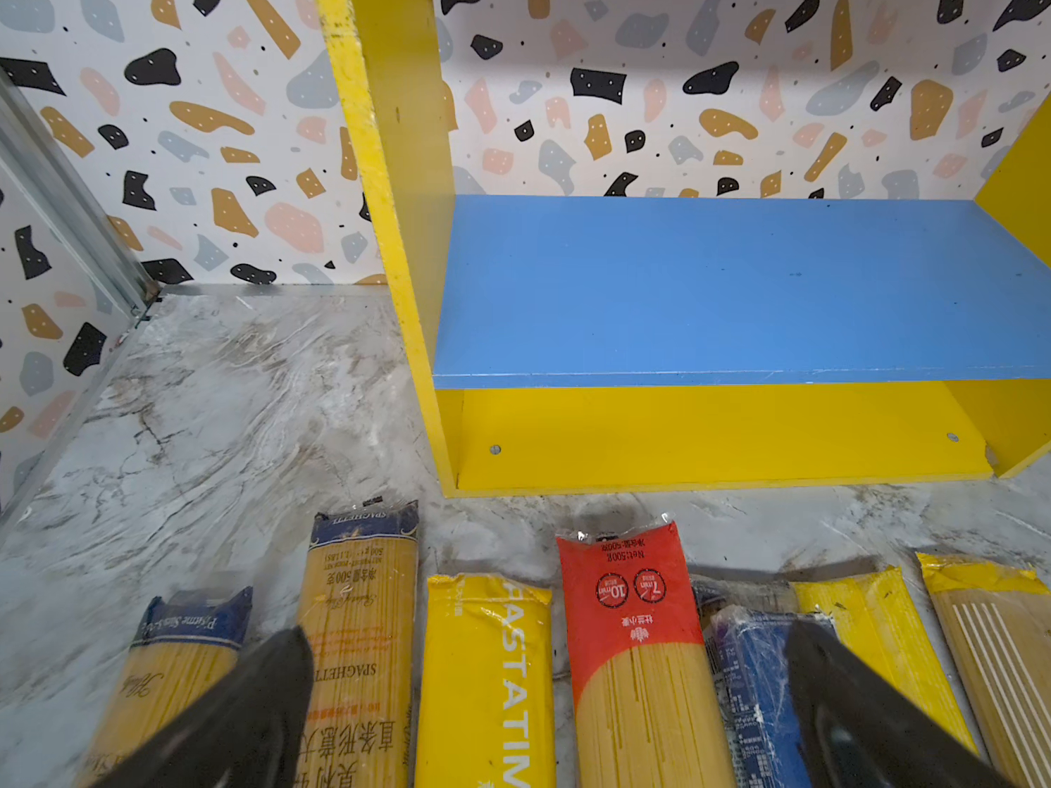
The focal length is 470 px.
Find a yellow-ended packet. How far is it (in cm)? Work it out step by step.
Location: (487, 719)
Edge pixels: (422, 680), (551, 680)
Size in pixels = 551 - 422 = 129 px
Physical size: about 8.1 cm
Distance from the camera = focal length * physical size / size in pixels = 470 * 8.1 / 129 = 29.5 cm
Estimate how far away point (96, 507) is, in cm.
38.0
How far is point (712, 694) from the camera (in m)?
0.281
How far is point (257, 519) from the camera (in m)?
0.379
